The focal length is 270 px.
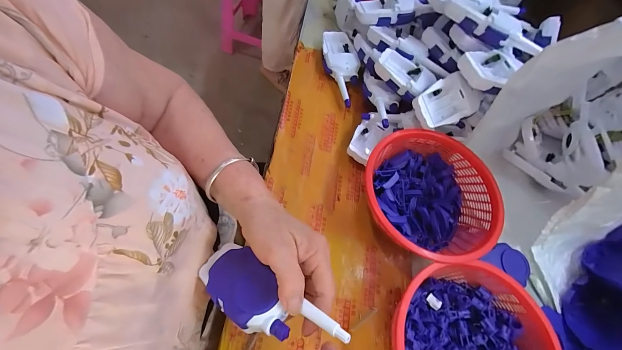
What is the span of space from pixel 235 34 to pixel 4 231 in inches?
57.38

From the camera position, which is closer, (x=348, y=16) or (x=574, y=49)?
(x=574, y=49)

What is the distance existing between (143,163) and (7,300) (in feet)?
0.35

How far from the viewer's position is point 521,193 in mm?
481

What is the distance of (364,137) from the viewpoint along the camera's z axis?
1.443ft

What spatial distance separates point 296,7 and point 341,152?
0.84 metres

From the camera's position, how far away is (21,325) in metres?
0.14

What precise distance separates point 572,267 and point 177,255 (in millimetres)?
537

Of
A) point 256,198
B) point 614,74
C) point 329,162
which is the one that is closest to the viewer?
point 256,198

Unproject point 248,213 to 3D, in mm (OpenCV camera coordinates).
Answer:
(-60, 37, 254)

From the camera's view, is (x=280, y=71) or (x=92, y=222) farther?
(x=280, y=71)

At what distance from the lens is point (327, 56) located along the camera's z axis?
0.49 meters

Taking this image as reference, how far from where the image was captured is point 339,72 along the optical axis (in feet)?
1.58

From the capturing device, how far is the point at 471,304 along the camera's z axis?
0.33 m

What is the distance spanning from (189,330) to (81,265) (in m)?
0.14

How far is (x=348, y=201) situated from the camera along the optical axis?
0.41m

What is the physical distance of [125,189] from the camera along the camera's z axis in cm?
19.3

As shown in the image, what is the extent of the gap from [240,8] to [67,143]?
147.6 cm

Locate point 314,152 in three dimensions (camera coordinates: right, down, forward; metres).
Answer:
(0.006, -0.036, 0.431)

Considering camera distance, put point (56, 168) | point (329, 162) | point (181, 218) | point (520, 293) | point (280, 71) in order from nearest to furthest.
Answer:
point (56, 168), point (181, 218), point (520, 293), point (329, 162), point (280, 71)

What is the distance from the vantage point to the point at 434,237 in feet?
1.25

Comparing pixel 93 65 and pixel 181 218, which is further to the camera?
pixel 181 218

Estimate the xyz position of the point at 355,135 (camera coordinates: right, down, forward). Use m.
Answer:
(0.071, -0.063, 0.425)
